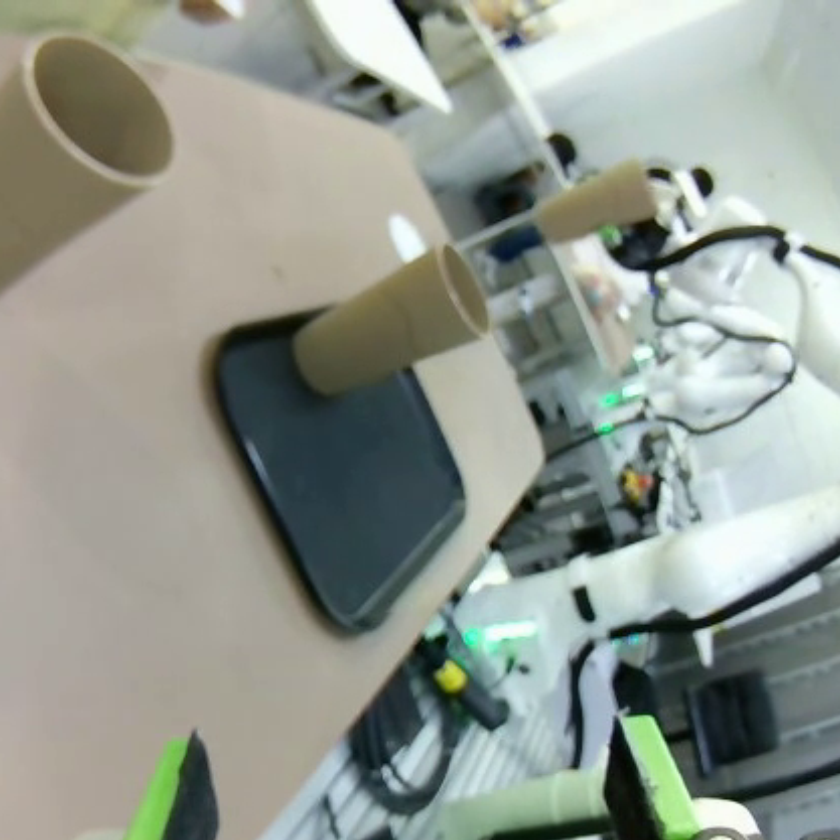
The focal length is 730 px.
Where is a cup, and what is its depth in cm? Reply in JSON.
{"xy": [426, 311], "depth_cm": 55.2}
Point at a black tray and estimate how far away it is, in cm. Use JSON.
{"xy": [355, 474], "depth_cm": 65.8}
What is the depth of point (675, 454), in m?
2.782
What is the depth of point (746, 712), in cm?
323.4
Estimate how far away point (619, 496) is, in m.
2.378
